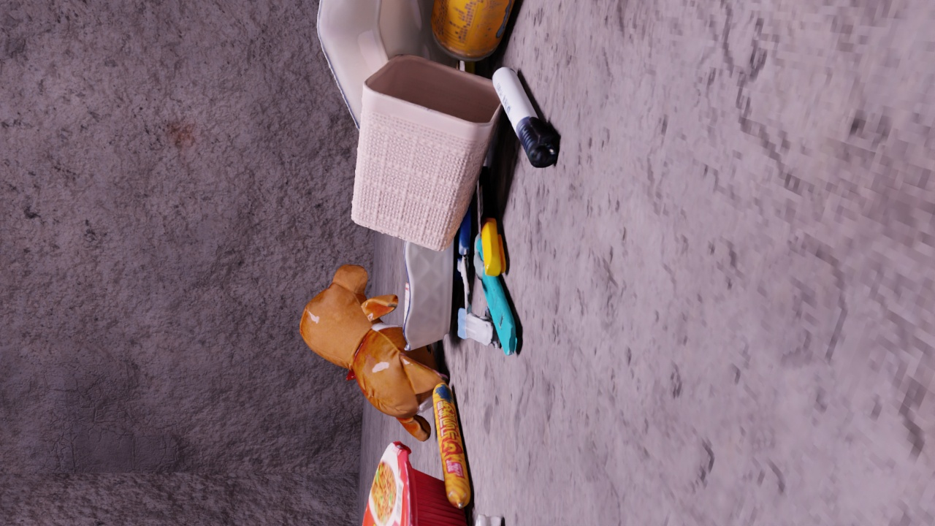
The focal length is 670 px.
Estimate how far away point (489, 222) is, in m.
0.504
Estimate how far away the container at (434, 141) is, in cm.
49.7
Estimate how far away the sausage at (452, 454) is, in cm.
61.0
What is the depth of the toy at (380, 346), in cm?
77.1
